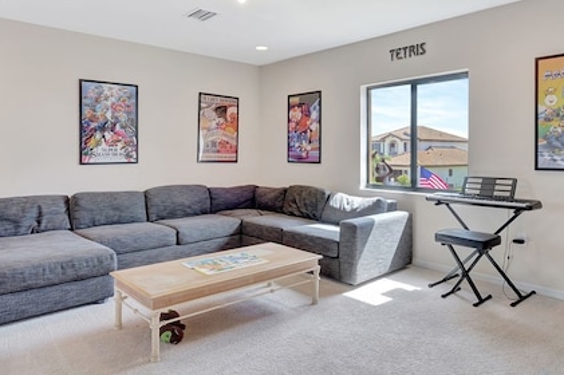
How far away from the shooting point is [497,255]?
3920 mm

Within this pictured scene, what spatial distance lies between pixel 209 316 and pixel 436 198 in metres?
2.26

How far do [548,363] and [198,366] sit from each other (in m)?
2.10

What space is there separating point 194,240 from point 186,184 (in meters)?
1.26

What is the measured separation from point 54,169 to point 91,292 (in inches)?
71.8

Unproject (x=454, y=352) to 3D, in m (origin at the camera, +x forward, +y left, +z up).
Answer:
(2.65, -1.10, -1.05)

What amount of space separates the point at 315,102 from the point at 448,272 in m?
2.73

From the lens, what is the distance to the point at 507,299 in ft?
11.6

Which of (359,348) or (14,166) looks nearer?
(359,348)

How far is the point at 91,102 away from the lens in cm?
478

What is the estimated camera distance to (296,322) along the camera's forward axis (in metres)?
3.16

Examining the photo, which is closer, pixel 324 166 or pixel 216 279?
pixel 216 279

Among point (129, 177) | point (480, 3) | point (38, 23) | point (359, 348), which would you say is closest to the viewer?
point (359, 348)

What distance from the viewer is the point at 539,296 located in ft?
11.8

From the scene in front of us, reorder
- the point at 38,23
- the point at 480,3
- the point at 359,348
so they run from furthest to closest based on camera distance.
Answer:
the point at 38,23
the point at 480,3
the point at 359,348

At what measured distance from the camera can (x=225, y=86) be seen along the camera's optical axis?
6004mm

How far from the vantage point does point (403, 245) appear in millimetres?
4420

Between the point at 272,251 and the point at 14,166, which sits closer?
the point at 272,251

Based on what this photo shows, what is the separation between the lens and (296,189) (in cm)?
543

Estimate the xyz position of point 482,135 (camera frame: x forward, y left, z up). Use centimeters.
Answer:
(394, -199, 51)

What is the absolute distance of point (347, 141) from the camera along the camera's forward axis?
519 cm

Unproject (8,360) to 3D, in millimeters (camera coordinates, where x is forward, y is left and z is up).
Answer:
(2629, 1645, -1037)

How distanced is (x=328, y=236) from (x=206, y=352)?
1774mm
